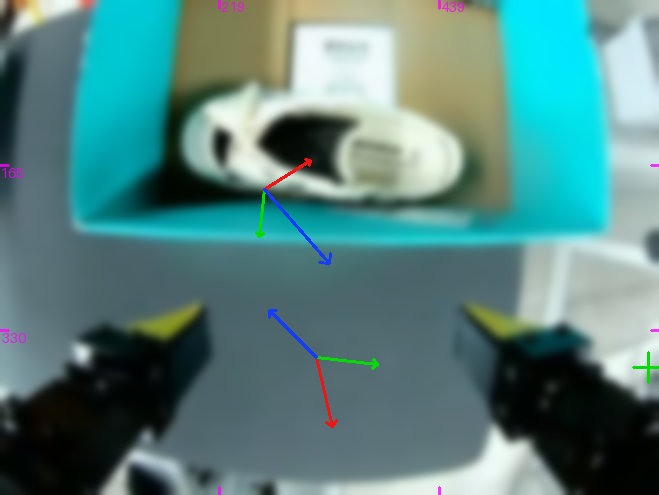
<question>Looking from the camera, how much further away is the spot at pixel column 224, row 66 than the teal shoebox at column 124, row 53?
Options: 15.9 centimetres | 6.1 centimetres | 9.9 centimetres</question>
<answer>9.9 centimetres</answer>
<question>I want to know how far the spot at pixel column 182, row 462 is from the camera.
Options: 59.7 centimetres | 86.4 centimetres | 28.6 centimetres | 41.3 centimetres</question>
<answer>41.3 centimetres</answer>
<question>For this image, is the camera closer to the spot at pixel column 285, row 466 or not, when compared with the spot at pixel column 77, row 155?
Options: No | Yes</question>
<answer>No</answer>
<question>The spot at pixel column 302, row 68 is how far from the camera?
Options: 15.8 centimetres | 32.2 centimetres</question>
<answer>32.2 centimetres</answer>
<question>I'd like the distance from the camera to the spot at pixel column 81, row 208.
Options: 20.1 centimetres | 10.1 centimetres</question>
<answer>20.1 centimetres</answer>
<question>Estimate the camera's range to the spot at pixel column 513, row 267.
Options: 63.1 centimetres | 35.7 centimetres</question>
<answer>35.7 centimetres</answer>
